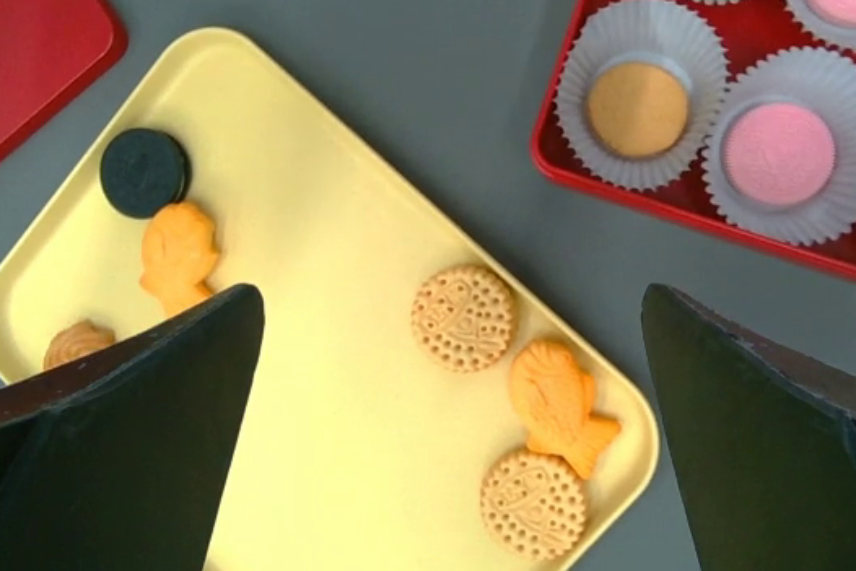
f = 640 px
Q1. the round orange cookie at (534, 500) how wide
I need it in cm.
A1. 4.6cm.

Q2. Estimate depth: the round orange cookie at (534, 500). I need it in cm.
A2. 28.2cm.

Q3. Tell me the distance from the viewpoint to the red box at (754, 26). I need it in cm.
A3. 28.1cm.

